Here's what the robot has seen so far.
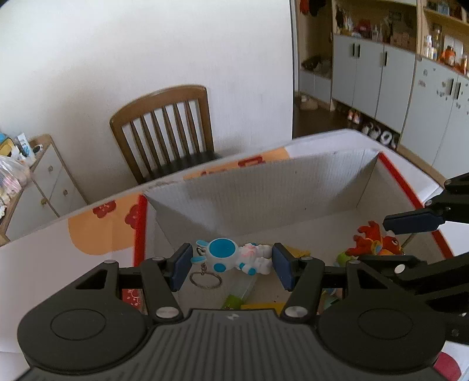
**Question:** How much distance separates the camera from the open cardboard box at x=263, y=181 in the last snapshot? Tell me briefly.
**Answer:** 22.6 centimeters from the camera.

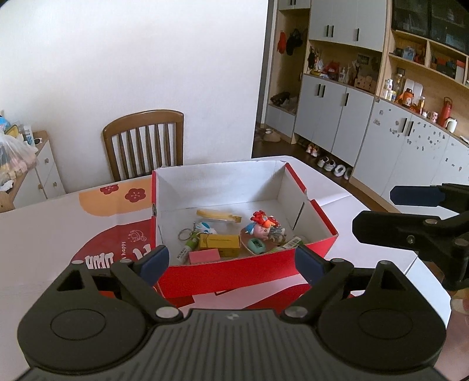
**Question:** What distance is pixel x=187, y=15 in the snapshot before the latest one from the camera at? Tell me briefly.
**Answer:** Depth: 68.1 centimeters.

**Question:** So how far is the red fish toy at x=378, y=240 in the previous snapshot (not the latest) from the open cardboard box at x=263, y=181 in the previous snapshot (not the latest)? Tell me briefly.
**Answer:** Around 12.7 centimeters, point to point.

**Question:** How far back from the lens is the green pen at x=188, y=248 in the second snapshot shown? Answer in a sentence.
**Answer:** The depth is 37.3 centimeters.

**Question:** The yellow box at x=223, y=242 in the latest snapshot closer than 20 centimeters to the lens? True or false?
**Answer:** False

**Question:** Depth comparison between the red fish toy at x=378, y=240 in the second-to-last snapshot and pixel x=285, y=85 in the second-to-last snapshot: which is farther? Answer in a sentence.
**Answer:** Pixel x=285, y=85 in the second-to-last snapshot is further.

